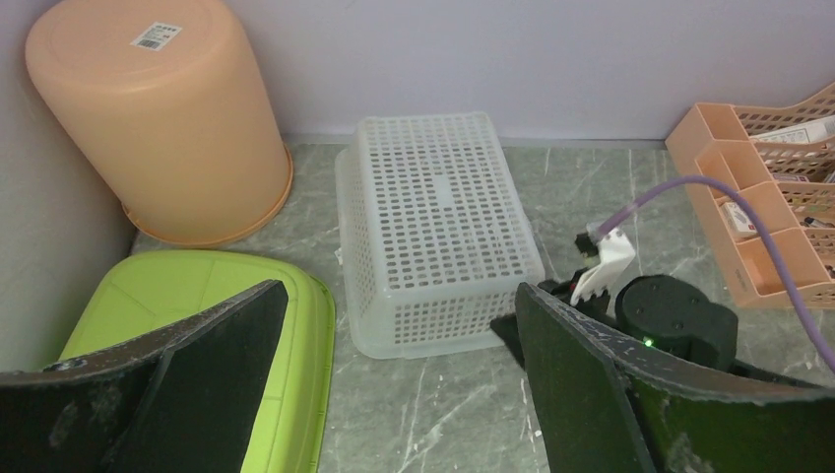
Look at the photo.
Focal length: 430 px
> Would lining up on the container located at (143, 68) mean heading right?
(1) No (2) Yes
1
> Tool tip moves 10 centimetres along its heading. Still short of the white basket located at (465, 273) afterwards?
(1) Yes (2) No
1
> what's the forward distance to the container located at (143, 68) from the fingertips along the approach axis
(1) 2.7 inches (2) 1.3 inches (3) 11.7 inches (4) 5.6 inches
3
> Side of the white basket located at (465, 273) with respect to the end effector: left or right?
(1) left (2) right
2
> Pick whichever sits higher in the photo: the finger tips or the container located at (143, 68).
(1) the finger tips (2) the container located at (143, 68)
2
